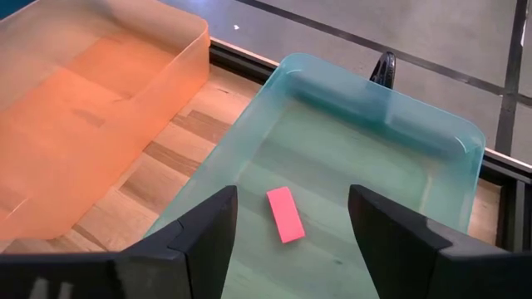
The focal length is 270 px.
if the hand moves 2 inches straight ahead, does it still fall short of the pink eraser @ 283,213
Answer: yes
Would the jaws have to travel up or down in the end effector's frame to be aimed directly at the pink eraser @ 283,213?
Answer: down
